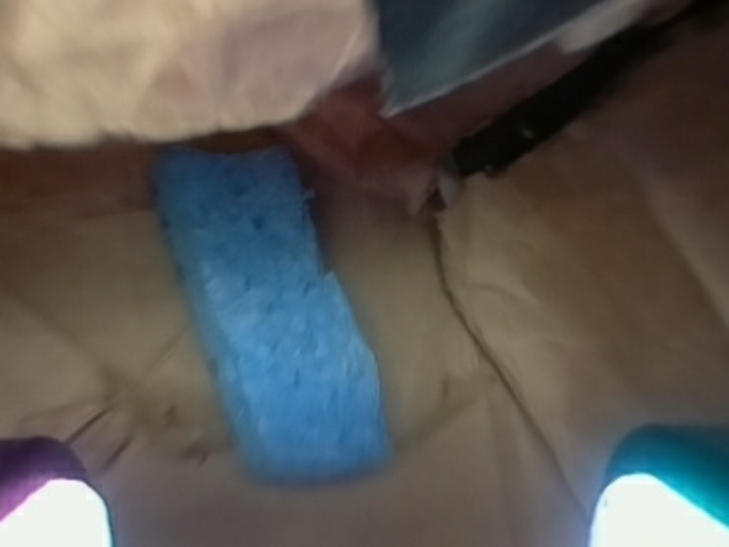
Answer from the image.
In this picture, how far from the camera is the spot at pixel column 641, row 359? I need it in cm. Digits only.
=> 12.3
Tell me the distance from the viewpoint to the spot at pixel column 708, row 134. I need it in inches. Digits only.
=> 3.5
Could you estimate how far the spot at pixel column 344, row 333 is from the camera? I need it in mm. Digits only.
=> 120
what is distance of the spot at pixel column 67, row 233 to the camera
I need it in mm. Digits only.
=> 127
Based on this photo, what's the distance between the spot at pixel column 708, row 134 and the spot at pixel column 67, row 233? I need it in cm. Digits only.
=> 11.5
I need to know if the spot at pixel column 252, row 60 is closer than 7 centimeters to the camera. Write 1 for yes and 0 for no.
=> 1
